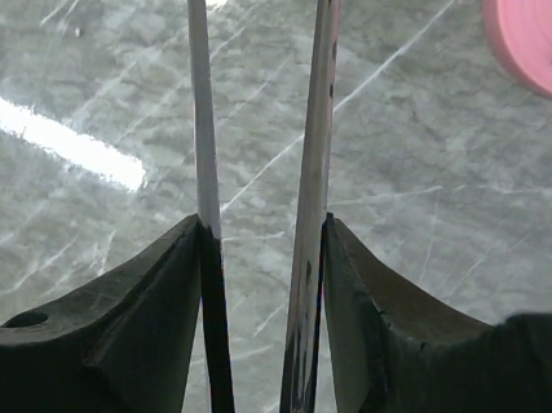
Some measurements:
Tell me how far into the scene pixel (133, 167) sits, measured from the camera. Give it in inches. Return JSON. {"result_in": 12.7}
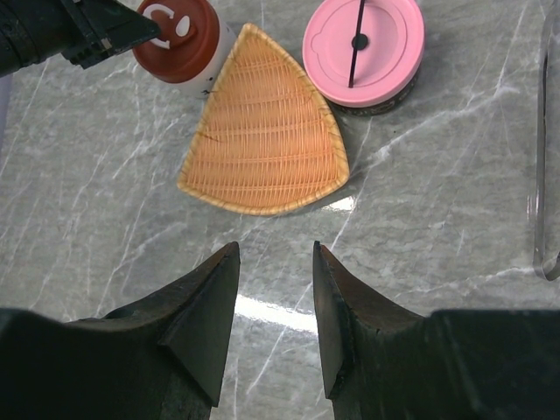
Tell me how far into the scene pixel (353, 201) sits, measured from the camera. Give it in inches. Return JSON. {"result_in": 16.4}
